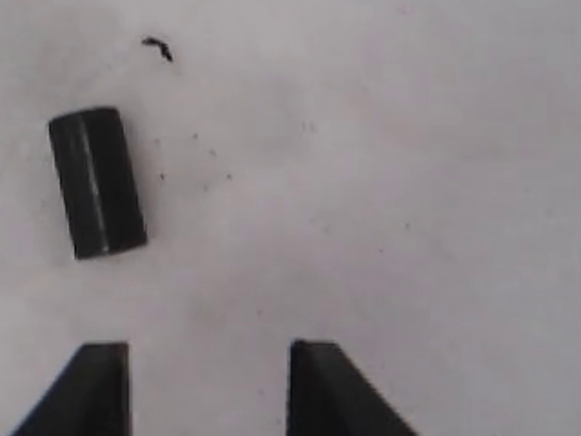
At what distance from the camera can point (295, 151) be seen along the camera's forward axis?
0.755 ft

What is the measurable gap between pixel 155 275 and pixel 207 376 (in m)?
0.028

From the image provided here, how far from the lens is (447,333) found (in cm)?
23.9

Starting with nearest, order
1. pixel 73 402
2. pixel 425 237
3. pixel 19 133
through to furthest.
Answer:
pixel 73 402 → pixel 19 133 → pixel 425 237

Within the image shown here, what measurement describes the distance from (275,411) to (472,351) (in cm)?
5.5

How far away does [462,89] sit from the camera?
244 millimetres

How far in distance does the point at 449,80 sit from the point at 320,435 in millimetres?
162

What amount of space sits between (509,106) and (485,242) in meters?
0.038

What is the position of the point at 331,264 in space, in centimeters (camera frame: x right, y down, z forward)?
(1.0, 1.2, 23.1)

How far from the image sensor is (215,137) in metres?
0.224

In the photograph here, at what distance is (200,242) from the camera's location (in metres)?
0.222

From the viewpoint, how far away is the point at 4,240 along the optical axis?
0.683ft

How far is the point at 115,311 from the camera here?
21.5 centimetres

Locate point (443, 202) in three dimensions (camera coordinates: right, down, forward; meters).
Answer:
(0.040, -0.004, 0.241)

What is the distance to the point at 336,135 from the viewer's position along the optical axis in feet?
0.766

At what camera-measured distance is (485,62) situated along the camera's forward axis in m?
0.247

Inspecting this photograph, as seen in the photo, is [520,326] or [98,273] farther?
[520,326]

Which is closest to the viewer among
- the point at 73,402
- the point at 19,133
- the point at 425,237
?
the point at 73,402

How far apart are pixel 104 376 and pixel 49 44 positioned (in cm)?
13.2

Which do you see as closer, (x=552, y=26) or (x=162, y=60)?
(x=162, y=60)

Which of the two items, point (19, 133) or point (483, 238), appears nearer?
point (19, 133)

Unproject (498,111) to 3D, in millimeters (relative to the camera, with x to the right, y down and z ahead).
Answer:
(55, -29, 247)

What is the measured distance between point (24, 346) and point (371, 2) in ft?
0.410
